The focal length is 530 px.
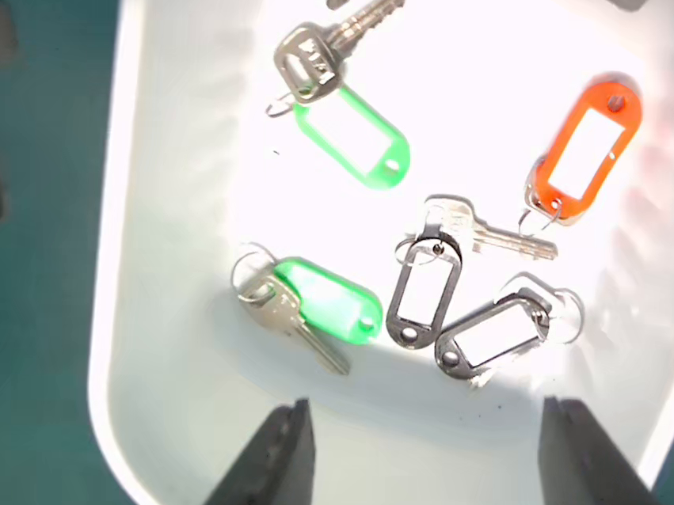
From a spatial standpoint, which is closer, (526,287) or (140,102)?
(140,102)

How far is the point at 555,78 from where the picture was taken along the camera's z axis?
0.171 meters

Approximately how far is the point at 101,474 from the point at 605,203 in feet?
0.837

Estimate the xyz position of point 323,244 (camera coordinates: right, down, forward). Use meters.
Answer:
(-0.004, -0.004, 0.214)

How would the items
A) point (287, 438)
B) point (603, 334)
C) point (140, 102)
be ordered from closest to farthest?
point (287, 438)
point (140, 102)
point (603, 334)

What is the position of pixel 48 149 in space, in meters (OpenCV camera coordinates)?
(-0.114, -0.041, 0.229)

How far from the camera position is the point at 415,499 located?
206 mm

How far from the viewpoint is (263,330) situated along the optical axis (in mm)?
228

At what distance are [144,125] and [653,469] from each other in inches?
6.60

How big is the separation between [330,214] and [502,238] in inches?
2.61

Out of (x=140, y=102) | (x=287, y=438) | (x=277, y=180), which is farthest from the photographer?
(x=277, y=180)

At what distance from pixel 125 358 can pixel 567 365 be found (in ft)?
0.504

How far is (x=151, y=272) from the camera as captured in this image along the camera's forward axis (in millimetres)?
183

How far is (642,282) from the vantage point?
162 millimetres

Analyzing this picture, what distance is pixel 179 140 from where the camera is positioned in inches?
6.67

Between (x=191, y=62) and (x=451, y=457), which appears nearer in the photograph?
(x=191, y=62)

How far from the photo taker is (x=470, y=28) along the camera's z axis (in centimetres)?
17.1

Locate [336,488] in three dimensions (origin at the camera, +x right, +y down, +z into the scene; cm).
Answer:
(0.2, 7.7, 21.1)

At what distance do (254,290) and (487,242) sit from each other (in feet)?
0.306

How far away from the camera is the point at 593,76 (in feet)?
0.548

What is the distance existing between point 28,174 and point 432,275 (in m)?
0.169

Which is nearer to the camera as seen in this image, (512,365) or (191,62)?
(191,62)

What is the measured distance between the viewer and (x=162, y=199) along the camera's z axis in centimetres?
17.3
